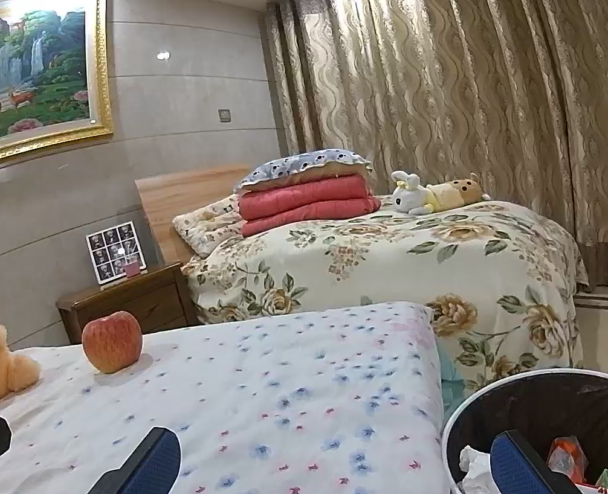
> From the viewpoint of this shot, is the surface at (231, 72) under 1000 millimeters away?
Nope.
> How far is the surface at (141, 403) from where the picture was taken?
35.1 centimeters.
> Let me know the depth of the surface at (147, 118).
188.0 centimeters.
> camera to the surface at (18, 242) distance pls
134.8 centimeters.
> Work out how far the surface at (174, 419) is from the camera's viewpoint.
30.5 centimeters.
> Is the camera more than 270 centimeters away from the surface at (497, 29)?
Nope.
